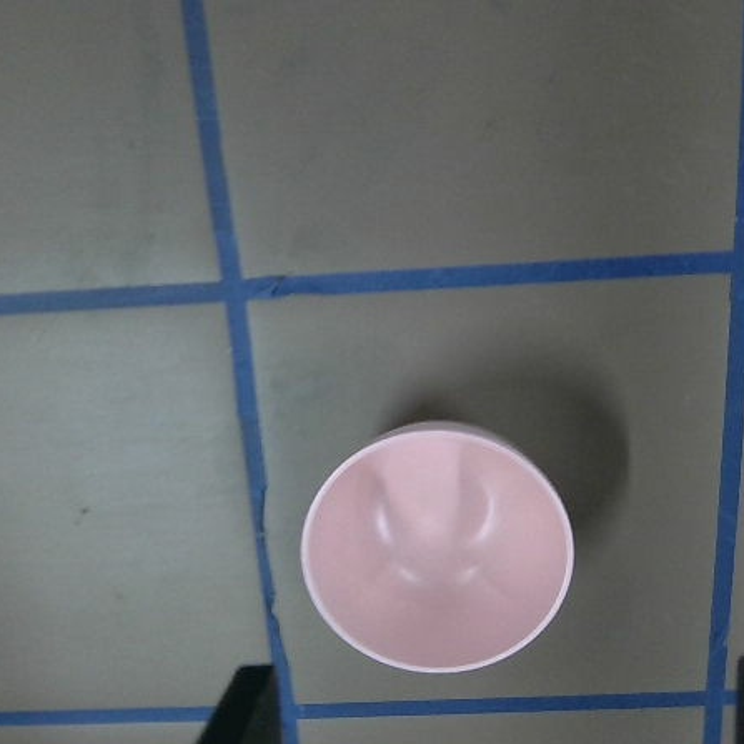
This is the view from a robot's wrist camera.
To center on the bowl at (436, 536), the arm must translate left.
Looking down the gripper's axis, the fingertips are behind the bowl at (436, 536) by 233 millimeters.
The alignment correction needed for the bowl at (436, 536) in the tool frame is 19 millimeters to the left and 36 millimeters down.
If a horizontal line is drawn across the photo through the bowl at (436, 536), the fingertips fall below it.
